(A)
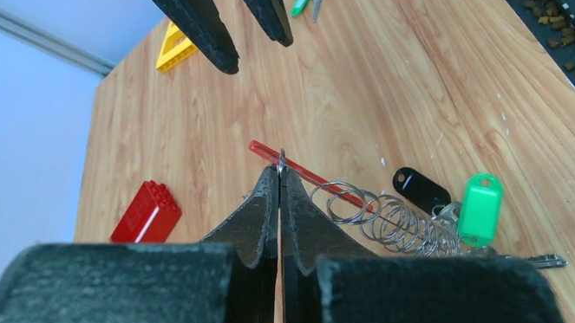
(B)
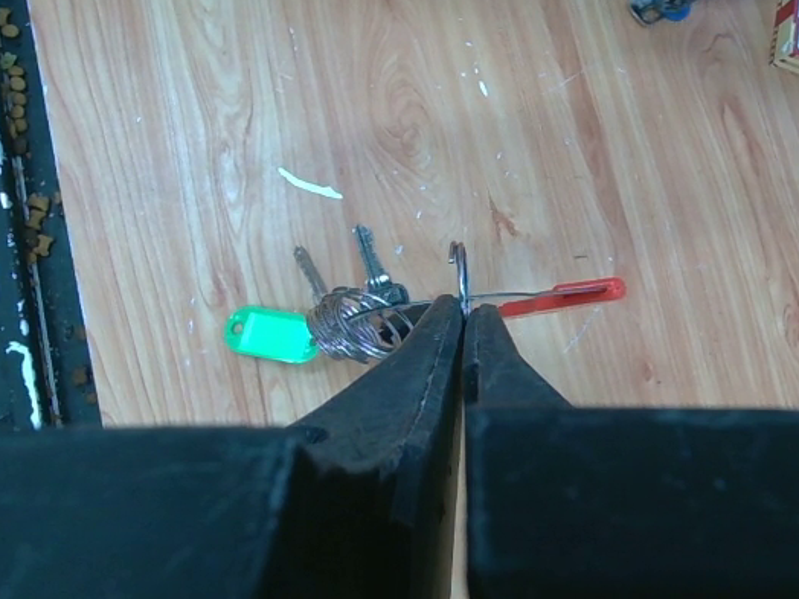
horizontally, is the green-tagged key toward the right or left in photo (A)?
right
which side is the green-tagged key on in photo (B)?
left
